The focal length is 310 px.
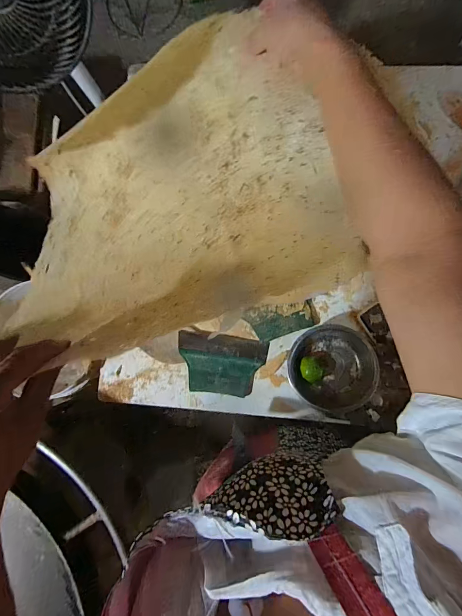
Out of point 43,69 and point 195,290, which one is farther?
point 43,69

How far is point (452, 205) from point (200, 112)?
0.338 m

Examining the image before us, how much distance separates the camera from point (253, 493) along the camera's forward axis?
273 millimetres

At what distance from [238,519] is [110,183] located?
1.789ft

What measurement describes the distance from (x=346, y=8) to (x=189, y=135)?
171.0cm

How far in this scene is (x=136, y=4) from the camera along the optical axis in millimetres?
1463

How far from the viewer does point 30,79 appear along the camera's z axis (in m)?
0.537

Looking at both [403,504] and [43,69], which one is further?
[43,69]

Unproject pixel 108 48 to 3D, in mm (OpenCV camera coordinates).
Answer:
(-619, -1313, 1566)

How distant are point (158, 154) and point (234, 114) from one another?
14.4 cm

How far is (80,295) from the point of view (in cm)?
50.6

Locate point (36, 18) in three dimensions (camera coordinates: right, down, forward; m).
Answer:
(-0.307, -0.456, 0.489)

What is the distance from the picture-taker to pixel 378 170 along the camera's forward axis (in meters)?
0.284

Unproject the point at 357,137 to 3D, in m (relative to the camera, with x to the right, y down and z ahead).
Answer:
(0.119, -0.160, 0.291)

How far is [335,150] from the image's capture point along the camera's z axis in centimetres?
32.2

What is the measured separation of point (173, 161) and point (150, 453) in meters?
0.932

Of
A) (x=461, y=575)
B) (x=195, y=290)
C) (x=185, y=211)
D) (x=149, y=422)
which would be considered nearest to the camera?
(x=461, y=575)

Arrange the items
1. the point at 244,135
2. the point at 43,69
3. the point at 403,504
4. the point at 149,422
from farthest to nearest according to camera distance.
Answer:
the point at 149,422, the point at 43,69, the point at 244,135, the point at 403,504

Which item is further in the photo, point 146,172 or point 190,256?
point 146,172

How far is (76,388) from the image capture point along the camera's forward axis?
2.365 ft

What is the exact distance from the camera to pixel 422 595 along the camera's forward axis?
0.148 meters

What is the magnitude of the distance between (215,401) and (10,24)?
0.738 m

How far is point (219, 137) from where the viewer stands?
1.394 ft
